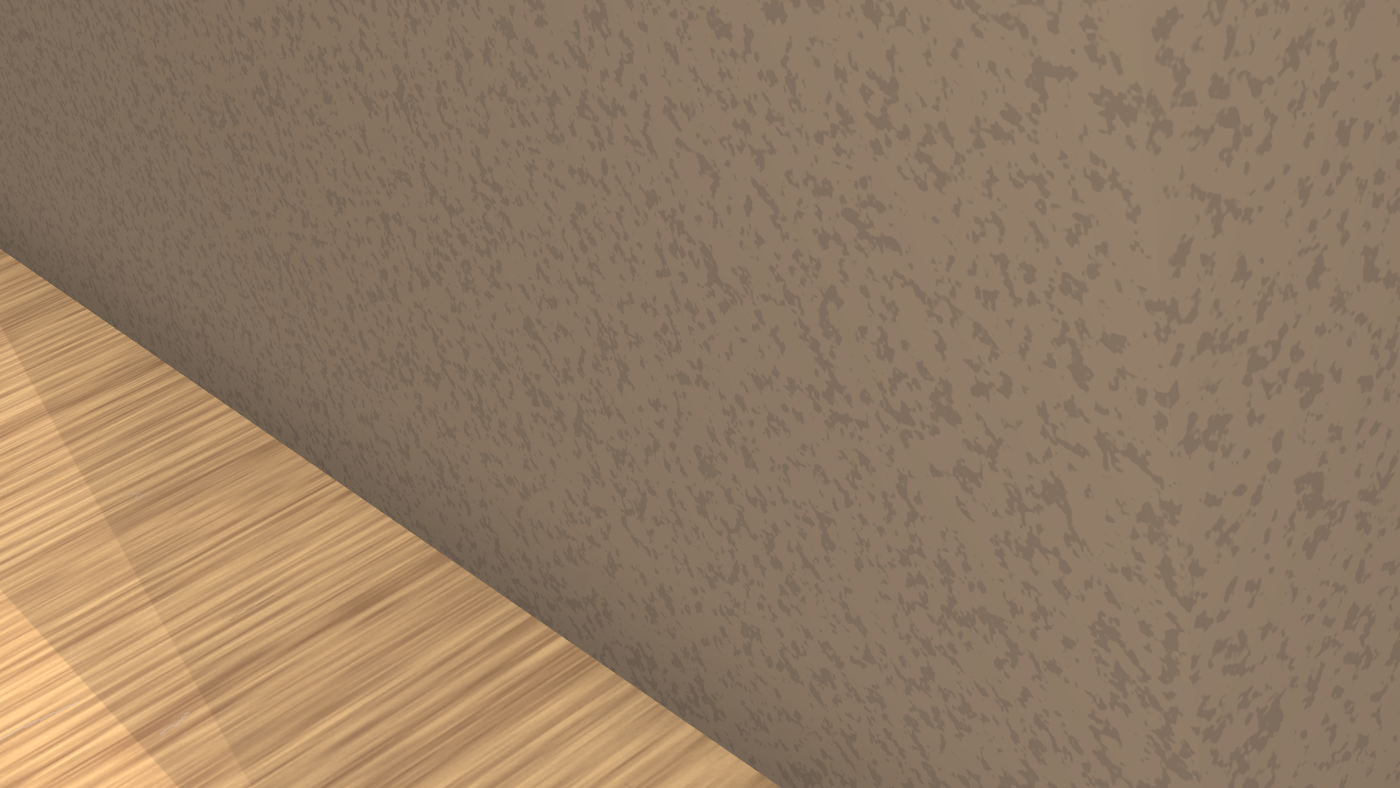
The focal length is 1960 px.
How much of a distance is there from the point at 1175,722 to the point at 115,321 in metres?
0.414

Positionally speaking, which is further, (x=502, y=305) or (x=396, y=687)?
(x=396, y=687)

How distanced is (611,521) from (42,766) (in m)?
0.131

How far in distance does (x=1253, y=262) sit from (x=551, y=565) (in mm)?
192

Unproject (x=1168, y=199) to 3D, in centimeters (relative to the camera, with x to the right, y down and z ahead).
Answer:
(4.9, -2.0, 20.6)

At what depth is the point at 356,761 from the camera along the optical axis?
1.215ft

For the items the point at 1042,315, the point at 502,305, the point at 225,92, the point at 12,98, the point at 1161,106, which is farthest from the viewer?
the point at 12,98

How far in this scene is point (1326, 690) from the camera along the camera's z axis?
0.823 ft

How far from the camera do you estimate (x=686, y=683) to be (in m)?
0.352

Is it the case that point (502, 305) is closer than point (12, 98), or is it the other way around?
point (502, 305)

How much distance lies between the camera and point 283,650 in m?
0.410

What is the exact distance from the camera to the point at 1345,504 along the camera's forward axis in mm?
242

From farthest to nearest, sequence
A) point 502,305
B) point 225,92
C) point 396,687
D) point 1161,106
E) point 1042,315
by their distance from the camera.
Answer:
point 225,92 → point 396,687 → point 502,305 → point 1042,315 → point 1161,106

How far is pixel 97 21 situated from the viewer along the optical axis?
0.471 m

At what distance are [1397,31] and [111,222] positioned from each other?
0.395 meters

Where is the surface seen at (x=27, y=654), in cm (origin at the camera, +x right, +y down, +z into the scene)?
(-14.7, 5.7, 42.7)

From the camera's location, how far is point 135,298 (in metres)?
0.548

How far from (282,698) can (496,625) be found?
45 mm

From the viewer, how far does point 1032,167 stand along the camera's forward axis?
218 millimetres

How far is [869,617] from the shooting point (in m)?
0.289

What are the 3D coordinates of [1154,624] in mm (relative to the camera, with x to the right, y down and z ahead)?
(54, 28, 234)

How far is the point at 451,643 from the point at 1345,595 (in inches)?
8.03
